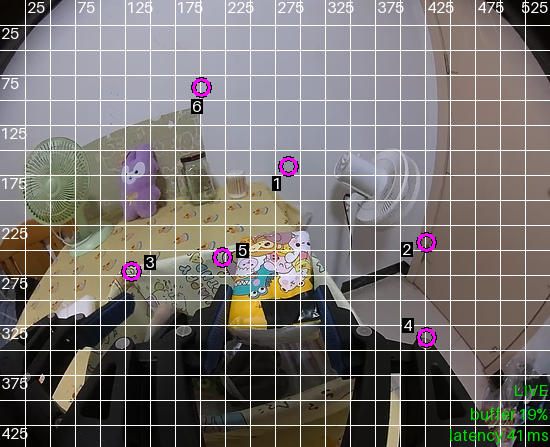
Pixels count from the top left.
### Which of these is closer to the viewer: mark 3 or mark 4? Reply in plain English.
Mark 3, it seems.

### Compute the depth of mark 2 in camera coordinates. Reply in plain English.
971 mm or so.

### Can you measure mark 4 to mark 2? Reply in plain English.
Around 526 mm, point to point.

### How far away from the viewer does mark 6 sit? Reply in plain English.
493 mm from the camera.

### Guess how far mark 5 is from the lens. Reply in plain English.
The depth is 198 mm.

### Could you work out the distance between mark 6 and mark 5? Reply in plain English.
Close to 579 mm.

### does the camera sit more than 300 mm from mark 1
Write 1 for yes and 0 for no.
1

